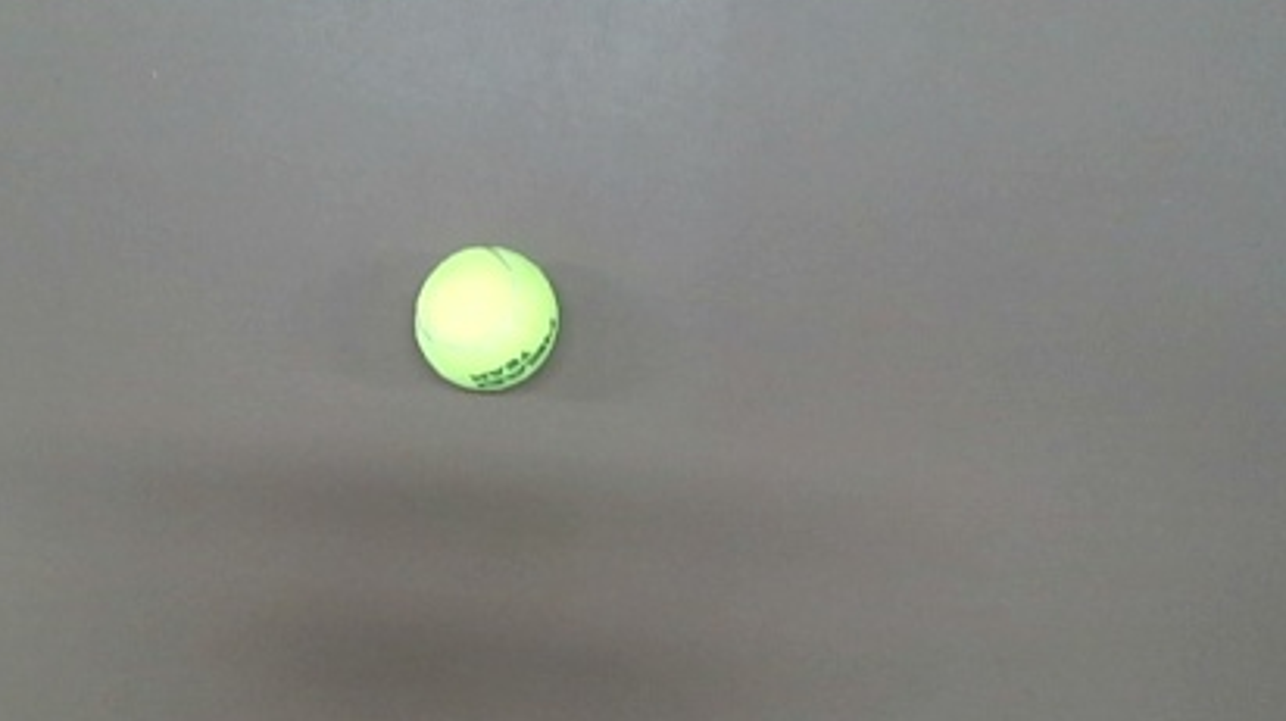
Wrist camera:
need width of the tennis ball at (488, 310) Approximately 6.4cm.
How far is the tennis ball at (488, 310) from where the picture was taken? Approximately 53.9cm.
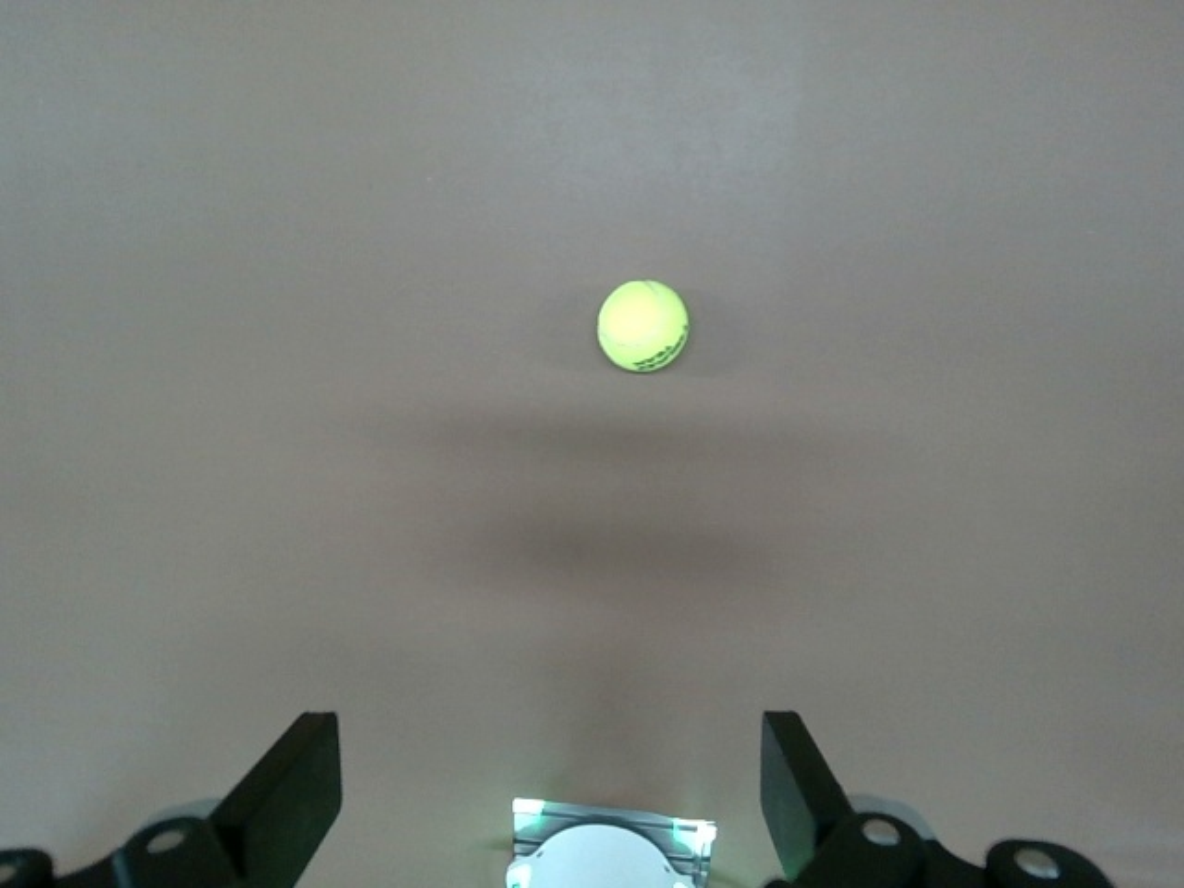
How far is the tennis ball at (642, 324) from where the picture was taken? Approximately 50.4cm.
